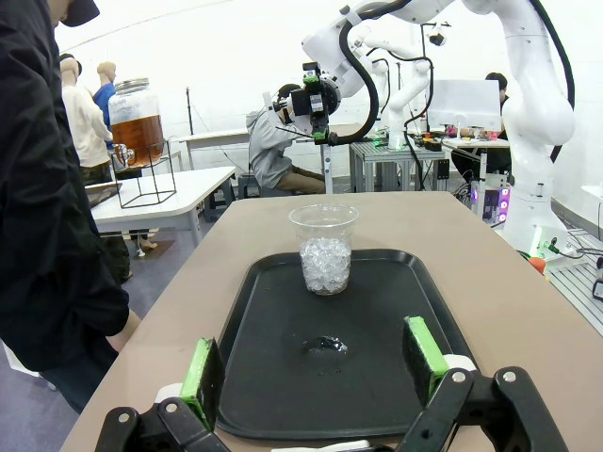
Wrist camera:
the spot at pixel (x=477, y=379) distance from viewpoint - 9.3 cm
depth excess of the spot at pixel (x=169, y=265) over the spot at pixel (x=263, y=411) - 229.8 cm
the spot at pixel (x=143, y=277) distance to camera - 241.4 cm
